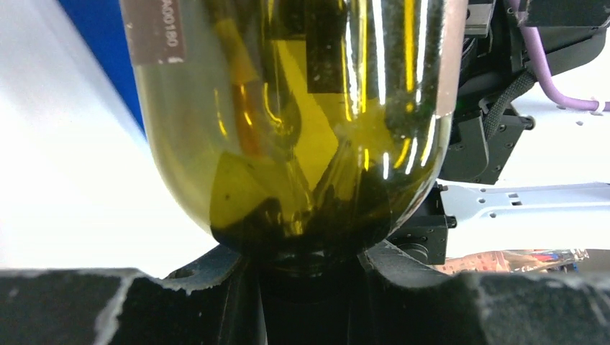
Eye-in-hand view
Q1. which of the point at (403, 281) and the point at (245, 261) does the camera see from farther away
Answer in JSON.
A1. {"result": "point at (245, 261)"}

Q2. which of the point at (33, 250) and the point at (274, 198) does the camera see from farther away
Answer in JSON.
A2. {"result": "point at (33, 250)"}

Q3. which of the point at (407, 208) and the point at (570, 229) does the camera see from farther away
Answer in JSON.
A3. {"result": "point at (570, 229)"}

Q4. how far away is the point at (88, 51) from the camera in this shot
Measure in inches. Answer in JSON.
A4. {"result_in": 8.6}

